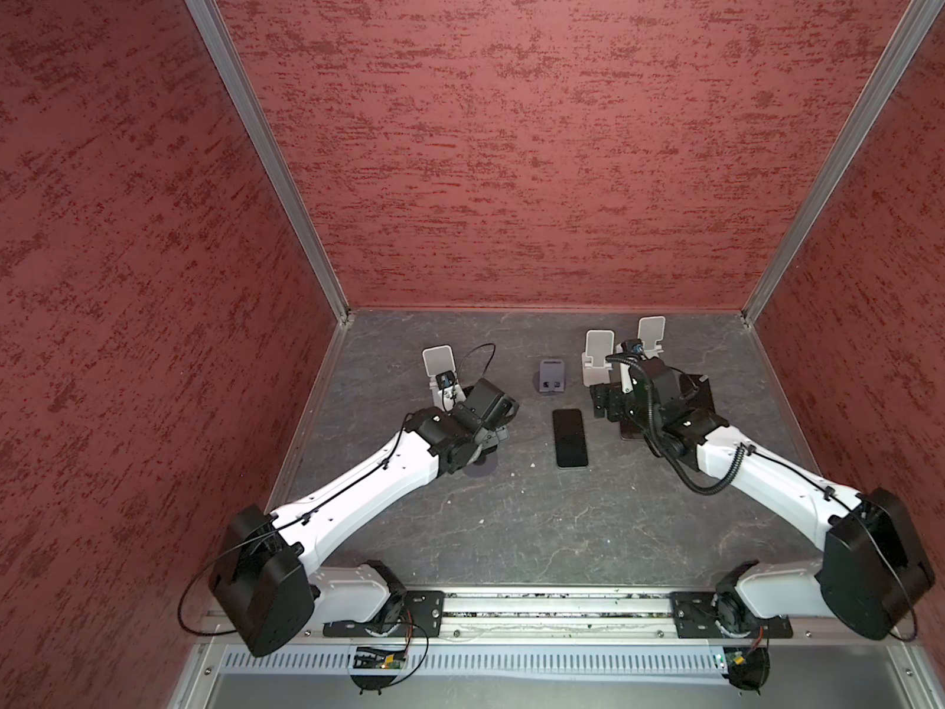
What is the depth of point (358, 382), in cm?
107.5
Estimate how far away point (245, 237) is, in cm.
84.7
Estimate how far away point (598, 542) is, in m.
0.838
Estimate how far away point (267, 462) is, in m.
0.927
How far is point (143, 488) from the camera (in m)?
0.625
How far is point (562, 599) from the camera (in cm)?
78.1
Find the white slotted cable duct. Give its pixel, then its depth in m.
(522, 667), 0.716 m
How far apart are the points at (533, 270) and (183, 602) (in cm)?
94.0
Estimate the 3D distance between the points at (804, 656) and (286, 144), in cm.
138.4
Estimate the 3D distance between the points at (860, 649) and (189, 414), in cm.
123.7
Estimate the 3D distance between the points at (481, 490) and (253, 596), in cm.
52.8
